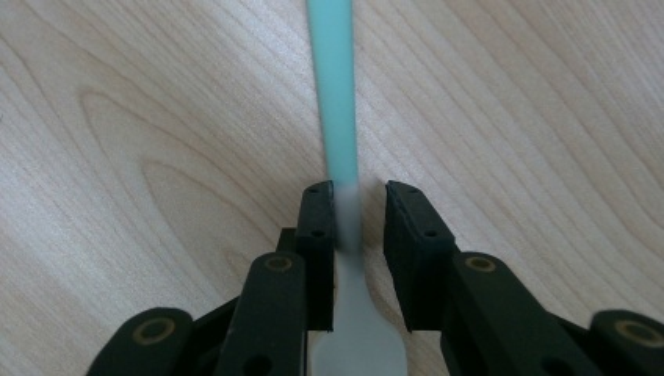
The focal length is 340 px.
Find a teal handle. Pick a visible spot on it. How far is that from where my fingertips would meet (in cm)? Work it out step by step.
Where the fingertips would meet: pixel (358, 207), depth ~ 11.2 cm
Teal handle: pixel (340, 132), depth ~ 10.6 cm
Ahead = object depth - fingertip depth = 10.6 - 11.2 = -0.6 cm
Right of the fingertips ~ -0.6 cm
Down from the fingertips ~ -2.4 cm
Straight-line distance = sqrt(ahead**2 + right**2 + down**2) = sqrt((-0.6)**2 + (-0.6)**2 + (-2.4)**2) = 2.5 cm
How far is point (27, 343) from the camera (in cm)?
11.1
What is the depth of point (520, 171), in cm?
11.6
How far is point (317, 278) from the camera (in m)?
0.07
